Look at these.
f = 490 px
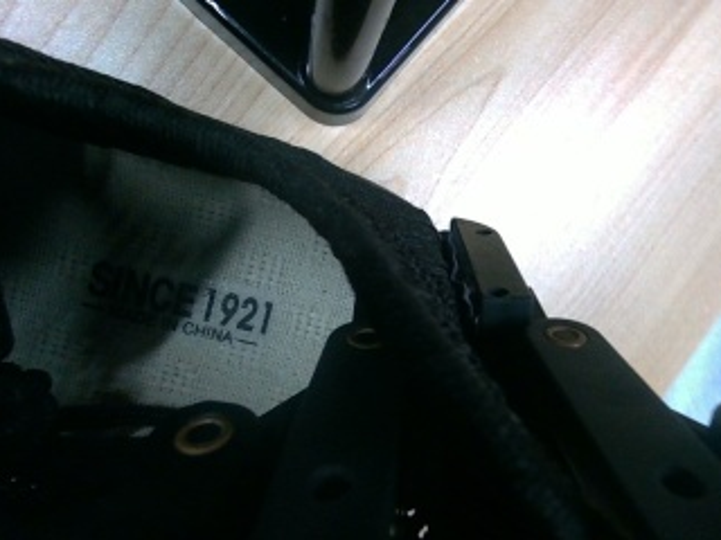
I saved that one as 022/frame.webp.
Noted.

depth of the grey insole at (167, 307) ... 0.137 metres
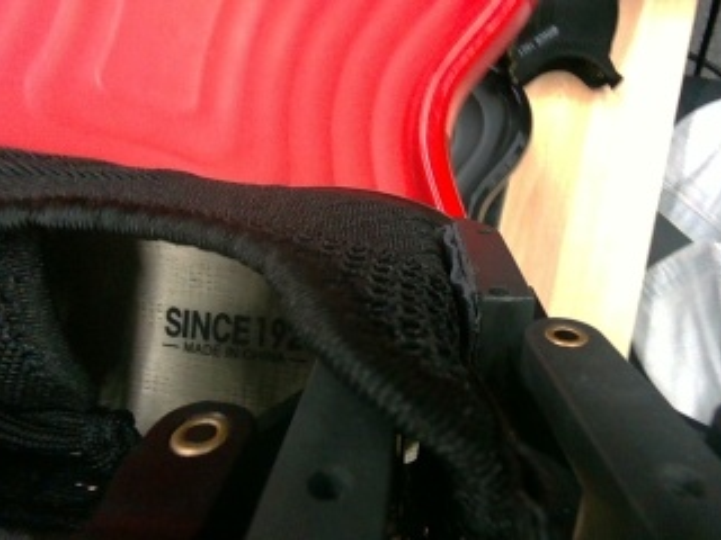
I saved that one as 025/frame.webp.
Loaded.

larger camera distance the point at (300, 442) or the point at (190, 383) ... the point at (190, 383)
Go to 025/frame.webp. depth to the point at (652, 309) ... 0.493 metres
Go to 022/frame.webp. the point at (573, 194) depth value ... 0.166 metres
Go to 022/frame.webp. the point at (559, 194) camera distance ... 0.165 metres
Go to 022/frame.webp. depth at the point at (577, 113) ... 0.164 metres
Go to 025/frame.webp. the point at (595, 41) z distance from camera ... 0.463 metres
